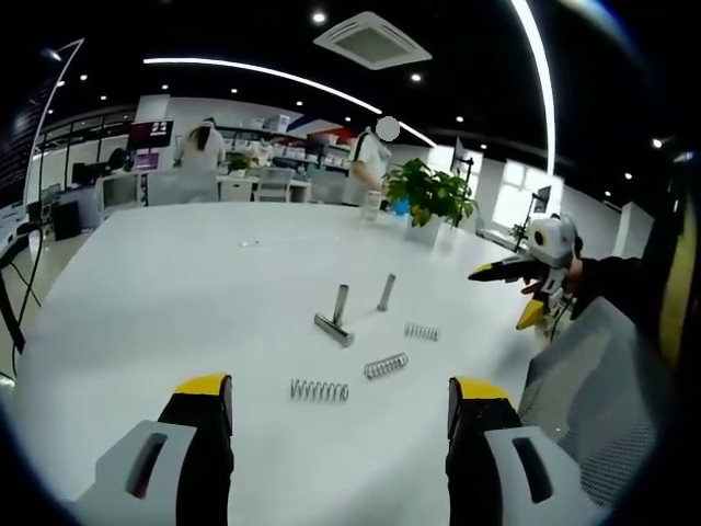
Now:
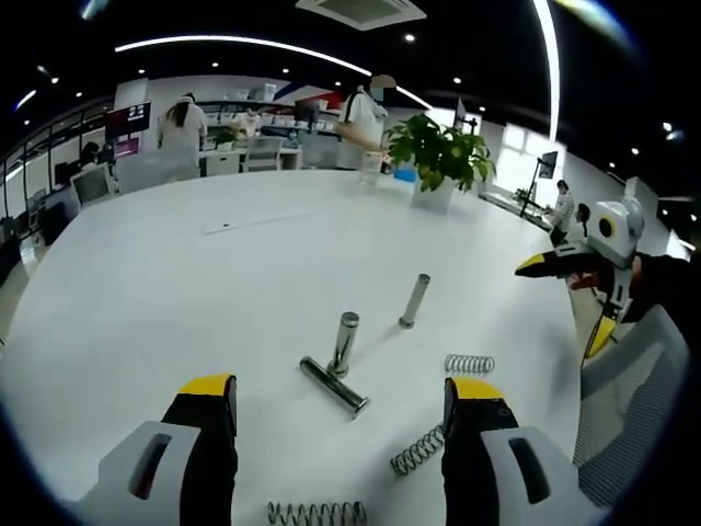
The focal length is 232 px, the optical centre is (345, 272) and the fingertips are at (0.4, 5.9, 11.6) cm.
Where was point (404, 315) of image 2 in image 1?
[380, 303]
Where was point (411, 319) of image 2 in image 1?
[384, 305]
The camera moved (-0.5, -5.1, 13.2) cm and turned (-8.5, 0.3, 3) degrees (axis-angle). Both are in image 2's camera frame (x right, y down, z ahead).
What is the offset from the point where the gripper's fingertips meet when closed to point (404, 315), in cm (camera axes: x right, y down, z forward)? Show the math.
Same point in image 1: (380, 303)
Lens distortion: small
Without the rotation = (380, 303) rotated by (8.5, -0.3, -3) degrees = (379, 267)
Disparity in y = 267 − 315 = -48 px
Pixels from centre = 267 − 272 = -5 px
Depth = (focal length × move down − pixels from centre × move ahead) ÷ disparity = (232 × (-5.1) − (-5) × 13.2) ÷ (-48) = (-1183.2 − (-66)) ÷ (-48) = -1117.2 ÷ (-48) = 23.3 cm
Right of the camera ≈ 6.2 cm
Down from the camera ≈ 4.4 cm
From the fingertips = (right, down, depth) − fingertips = (6.2, 4.4, 23.3) − (0.4, 5.9, 11.6) = (5.8, -1.5, 11.7) cm
Between the fingers? no
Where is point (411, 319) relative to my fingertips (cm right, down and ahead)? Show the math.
Same point in image 1: (384, 305)
Lens distortion: small
Without the rotation = (384, 305) rotated by (8.5, -0.3, -3) degrees = (383, 268)
Disparity in y = 268 − 319 = -51 px
Pixels from centre = 268 − 272 = -4 px
Depth = (focal length × move down − pixels from centre × move ahead) ÷ disparity = (232 × (-5.1) − (-4) × 13.2) ÷ (-51) = (-1183.2 − (-52.8)) ÷ (-51) = -1130.4 ÷ (-51) = 22.2 cm
Right of the camera ≈ 6.5 cm
Down from the camera ≈ 4.7 cm
From the fingertips = (right, down, depth) − fingertips = (6.5, 4.7, 22.2) − (0.4, 5.9, 11.6) = (6.1, -1.2, 10.6) cm
Between the fingers? no
